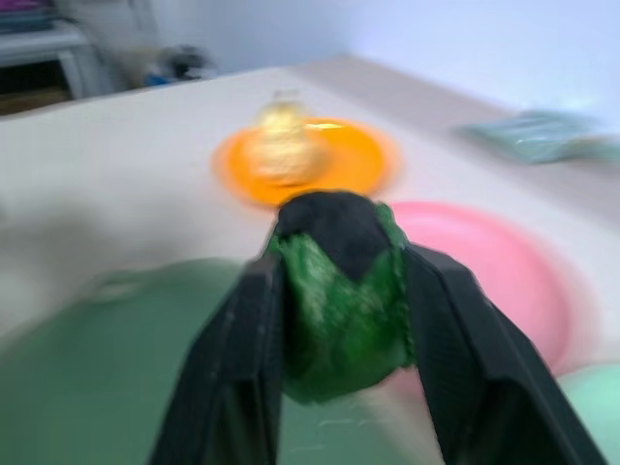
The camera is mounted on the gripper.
- Would the dark green leafy ball be farther from the viewpoint than the surface at (602, 355)? Yes or no? Not visible? Then just say None.
- no
